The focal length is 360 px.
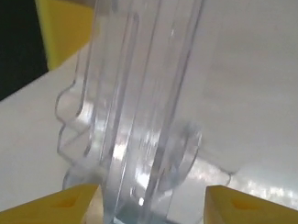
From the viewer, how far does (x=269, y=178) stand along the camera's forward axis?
177mm

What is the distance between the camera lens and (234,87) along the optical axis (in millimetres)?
172

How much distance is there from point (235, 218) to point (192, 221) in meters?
0.14

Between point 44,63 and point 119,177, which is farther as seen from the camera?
point 119,177

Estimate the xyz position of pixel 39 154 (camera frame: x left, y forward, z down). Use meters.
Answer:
(0.080, 0.269, 0.031)

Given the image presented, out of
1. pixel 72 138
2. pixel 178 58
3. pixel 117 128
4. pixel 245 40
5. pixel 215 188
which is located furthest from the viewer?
pixel 72 138

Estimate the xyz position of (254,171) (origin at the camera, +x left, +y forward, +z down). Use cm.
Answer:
(-5.2, 18.0, 2.9)

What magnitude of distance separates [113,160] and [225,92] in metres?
0.09

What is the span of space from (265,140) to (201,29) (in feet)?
0.20

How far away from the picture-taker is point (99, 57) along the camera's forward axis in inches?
8.33

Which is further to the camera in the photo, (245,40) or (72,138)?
(72,138)

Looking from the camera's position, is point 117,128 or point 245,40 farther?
point 117,128

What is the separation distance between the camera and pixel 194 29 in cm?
17.4

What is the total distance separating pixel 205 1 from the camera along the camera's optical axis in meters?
0.17

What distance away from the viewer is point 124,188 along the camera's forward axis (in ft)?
0.74

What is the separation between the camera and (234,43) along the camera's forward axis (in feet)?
0.54

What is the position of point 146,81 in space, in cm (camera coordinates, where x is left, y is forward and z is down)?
(0.2, 19.9, -1.7)

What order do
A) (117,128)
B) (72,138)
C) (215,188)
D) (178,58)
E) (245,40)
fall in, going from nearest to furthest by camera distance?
(215,188) < (245,40) < (178,58) < (117,128) < (72,138)

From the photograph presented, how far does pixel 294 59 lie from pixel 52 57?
0.354 feet

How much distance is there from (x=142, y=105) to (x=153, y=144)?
23 millimetres

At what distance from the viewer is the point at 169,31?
7.13 inches

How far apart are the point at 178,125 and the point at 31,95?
117mm

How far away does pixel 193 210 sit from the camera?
0.21m
